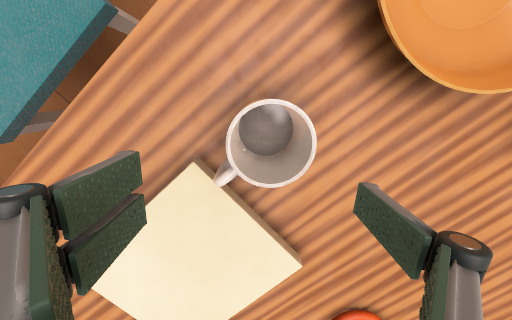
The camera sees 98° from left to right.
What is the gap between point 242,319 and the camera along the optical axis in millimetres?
391

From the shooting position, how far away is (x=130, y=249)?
31.6 centimetres

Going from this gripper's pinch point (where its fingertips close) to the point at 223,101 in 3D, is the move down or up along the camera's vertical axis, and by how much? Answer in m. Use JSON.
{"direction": "up", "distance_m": 0.099}

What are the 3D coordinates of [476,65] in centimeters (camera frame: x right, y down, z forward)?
(24.8, -10.6, 25.2)

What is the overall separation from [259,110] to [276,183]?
0.108 metres

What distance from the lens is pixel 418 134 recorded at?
29.7 centimetres

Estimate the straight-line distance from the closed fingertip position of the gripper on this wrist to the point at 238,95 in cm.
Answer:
15.1

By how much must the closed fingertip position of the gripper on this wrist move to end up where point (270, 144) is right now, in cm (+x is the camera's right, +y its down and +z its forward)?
(2.3, -4.6, 11.8)

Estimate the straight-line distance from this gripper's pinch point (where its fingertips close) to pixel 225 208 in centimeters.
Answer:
13.5

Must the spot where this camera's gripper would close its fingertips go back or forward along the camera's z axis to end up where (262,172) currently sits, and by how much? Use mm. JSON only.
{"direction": "forward", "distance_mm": 65}

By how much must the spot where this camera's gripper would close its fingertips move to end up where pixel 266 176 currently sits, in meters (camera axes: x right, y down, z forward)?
(0.015, -0.009, 0.056)

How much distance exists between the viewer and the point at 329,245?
347 mm

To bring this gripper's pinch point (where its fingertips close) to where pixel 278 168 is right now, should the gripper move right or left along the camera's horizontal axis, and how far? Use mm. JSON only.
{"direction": "right", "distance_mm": 29}

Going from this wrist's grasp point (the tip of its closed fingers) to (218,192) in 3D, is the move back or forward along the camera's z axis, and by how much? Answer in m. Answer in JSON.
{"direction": "forward", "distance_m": 0.117}

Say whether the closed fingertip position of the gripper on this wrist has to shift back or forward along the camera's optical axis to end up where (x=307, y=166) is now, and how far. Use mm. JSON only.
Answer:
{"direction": "forward", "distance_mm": 32}

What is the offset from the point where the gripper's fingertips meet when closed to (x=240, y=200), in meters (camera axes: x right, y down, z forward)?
(-0.018, 0.031, 0.139)

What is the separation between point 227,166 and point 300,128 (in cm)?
9.7

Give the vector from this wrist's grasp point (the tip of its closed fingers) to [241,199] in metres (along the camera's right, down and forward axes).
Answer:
(-0.017, 0.030, 0.144)

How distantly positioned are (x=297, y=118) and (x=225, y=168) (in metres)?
0.102

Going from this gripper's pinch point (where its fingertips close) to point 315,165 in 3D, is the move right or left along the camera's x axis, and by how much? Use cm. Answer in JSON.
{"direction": "right", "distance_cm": 8.6}
